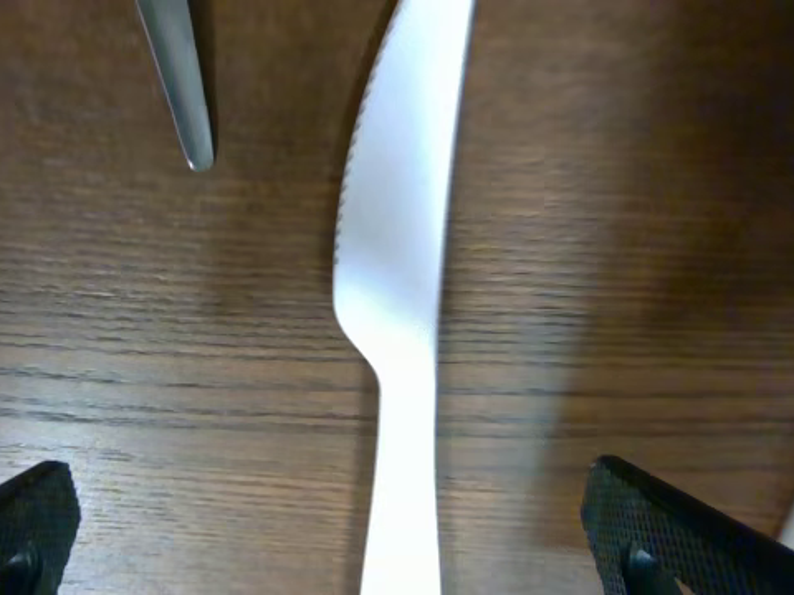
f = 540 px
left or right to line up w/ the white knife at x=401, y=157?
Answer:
Right.
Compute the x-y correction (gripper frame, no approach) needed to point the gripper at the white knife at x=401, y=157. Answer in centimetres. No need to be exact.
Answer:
Right: 1 centimetre, then up: 5 centimetres.
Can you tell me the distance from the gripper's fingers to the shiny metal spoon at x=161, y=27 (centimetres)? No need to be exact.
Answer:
About 9 centimetres.
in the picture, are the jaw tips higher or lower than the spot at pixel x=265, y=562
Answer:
In the picture, the jaw tips appear higher than the spot at pixel x=265, y=562.
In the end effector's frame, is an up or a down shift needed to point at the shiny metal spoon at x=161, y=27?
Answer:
Up.
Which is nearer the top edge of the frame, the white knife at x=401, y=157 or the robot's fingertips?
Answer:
The white knife at x=401, y=157 is nearer the top of the frame than the robot's fingertips.
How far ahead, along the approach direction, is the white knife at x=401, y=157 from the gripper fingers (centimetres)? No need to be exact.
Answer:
About 4 centimetres.
